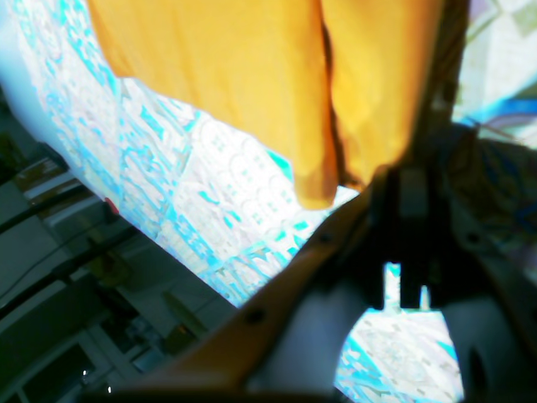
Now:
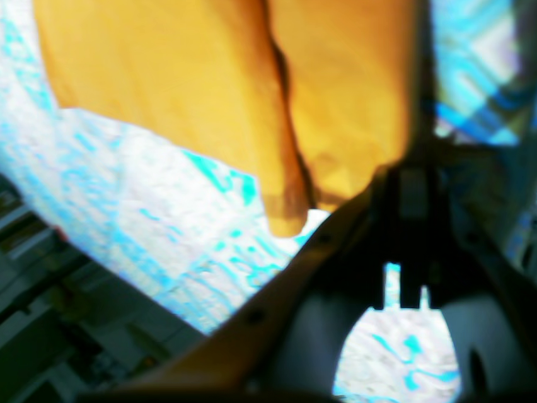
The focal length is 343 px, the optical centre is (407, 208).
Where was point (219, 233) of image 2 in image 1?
[281, 223]
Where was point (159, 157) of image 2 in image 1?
[228, 143]
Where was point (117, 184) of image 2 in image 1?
[180, 166]
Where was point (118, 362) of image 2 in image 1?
[152, 328]
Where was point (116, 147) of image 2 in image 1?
[187, 131]
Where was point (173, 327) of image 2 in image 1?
[206, 298]
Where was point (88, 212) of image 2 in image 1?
[144, 189]
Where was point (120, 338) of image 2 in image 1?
[157, 305]
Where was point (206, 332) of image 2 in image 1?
hidden
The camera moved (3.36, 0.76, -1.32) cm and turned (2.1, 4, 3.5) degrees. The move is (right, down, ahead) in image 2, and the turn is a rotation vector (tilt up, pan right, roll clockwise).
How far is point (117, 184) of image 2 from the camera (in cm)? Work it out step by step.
Match in image 1: (180, 166)
Lens distortion: small
With the camera's turn undone = (180, 166) rotated by (-2.1, -4, -3.5) degrees = (143, 192)
Disparity in x = 143 − 117 = 26 px
Pixels from centre = 143 − 407 = -264 px
Depth = (focal length × move right − pixels from centre × move ahead) / disparity = (343 × 3.36 − (-264) × (-1.32)) / 26 = (1152.48 − 348.48) / 26 = 804 / 26 = 30.9 cm
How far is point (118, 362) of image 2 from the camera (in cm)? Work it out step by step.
Match in image 1: (152, 328)
Lens distortion: small
With the camera's turn undone = (152, 328) rotated by (-2.1, -4, -3.5) degrees = (117, 367)
Disparity in y = 367 − 362 = 5 px, too small to triangulate
Depth by eye ≈ 171.8 cm
